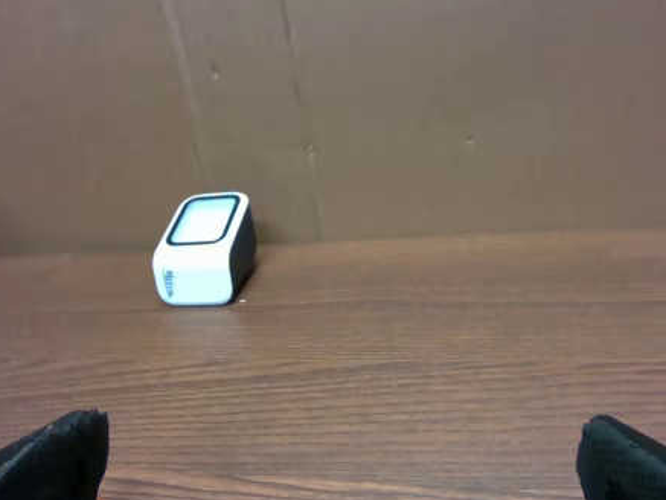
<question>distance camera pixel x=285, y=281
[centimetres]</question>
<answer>It's about 56.8 centimetres away.</answer>
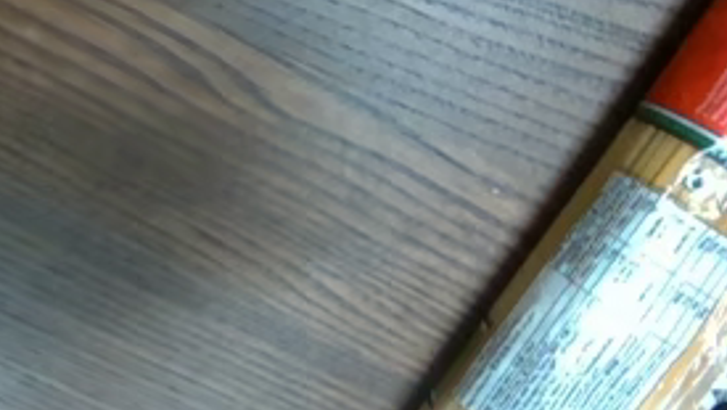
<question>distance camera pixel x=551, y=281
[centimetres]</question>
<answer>It's about 25.6 centimetres away.</answer>
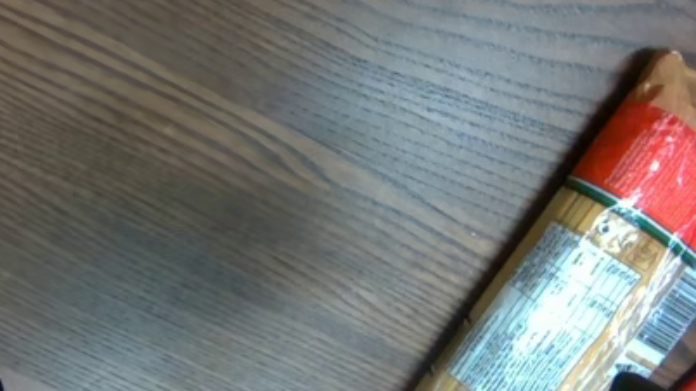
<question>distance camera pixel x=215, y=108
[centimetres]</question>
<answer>It's about 24.1 centimetres away.</answer>
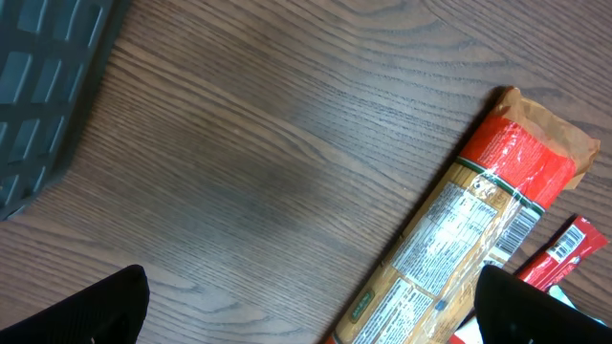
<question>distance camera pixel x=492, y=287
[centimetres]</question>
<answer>It's about 8.0 centimetres away.</answer>
